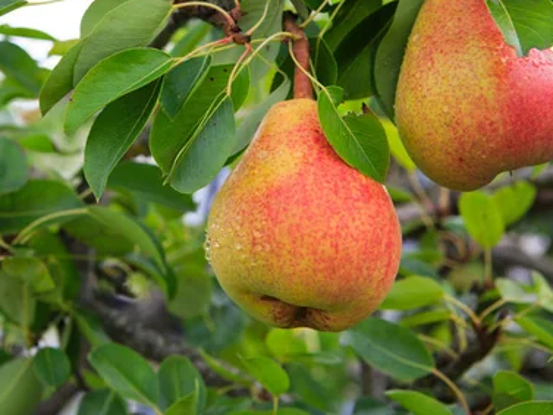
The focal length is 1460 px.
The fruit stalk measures 0.6cm across.
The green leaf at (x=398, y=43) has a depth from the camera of 62.7cm.
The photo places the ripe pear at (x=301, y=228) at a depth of 54.2cm.
